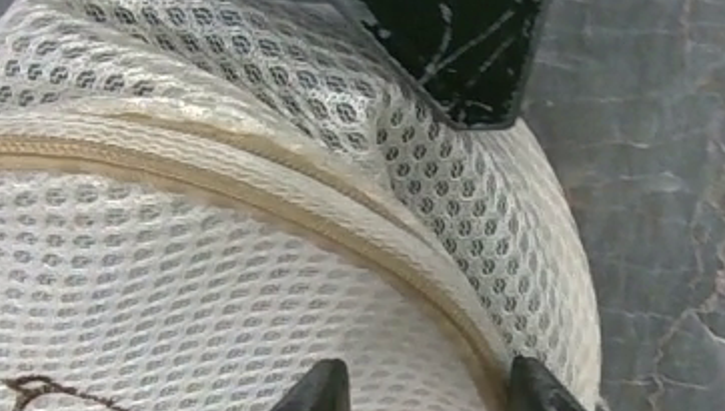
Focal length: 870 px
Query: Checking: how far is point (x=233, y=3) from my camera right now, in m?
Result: Roughly 0.151 m.
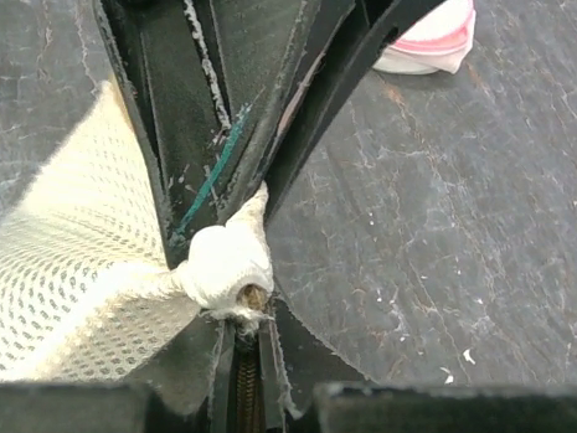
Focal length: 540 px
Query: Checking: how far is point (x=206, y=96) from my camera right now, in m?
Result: Roughly 0.131 m.
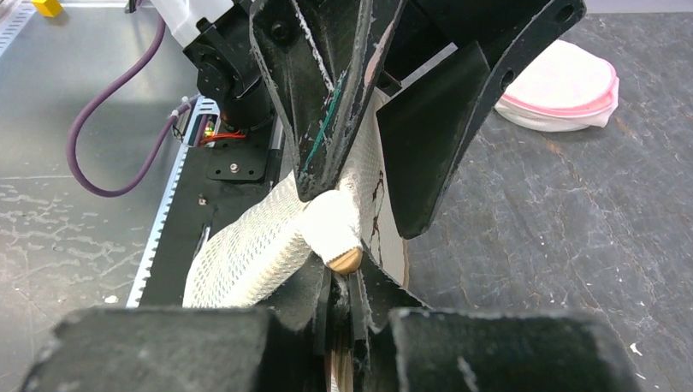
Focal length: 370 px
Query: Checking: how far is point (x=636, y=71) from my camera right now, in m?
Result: Roughly 0.514 m.
